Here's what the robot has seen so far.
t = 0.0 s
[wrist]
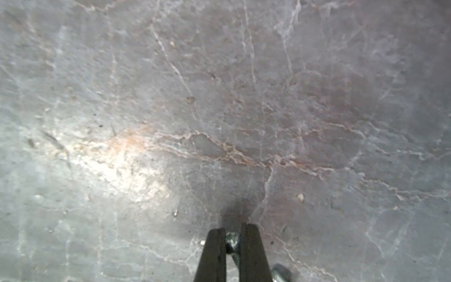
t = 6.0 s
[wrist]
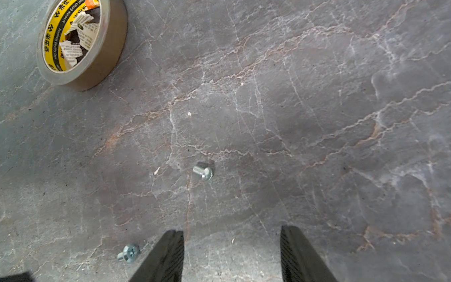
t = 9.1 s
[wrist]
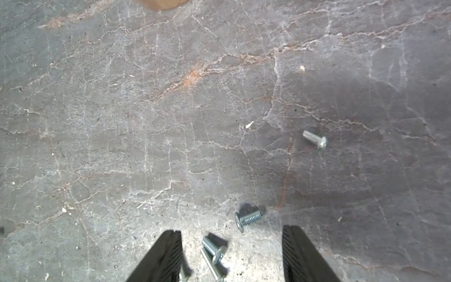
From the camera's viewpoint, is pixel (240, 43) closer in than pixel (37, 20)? Yep.
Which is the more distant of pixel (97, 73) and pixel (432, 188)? pixel (97, 73)
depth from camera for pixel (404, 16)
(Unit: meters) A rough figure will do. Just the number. 0.12
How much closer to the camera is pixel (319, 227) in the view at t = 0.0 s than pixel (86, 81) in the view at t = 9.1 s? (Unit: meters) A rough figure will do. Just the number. 0.09
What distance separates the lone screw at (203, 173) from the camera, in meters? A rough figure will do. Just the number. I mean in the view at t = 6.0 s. 0.15
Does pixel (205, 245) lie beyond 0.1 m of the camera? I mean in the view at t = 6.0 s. Yep.
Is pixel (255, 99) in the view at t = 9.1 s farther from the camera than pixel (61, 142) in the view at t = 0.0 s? Yep.
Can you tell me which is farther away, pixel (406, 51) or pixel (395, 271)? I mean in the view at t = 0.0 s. pixel (395, 271)
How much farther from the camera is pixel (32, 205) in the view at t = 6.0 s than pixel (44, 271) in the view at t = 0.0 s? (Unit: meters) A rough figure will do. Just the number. 0.11
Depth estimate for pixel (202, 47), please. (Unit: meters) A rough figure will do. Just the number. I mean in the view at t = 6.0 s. 0.17
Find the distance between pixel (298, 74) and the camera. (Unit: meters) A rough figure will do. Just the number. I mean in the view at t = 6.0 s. 0.14
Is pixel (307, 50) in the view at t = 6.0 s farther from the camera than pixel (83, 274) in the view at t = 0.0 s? Yep.
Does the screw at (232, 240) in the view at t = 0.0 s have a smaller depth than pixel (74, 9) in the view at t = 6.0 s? Yep.
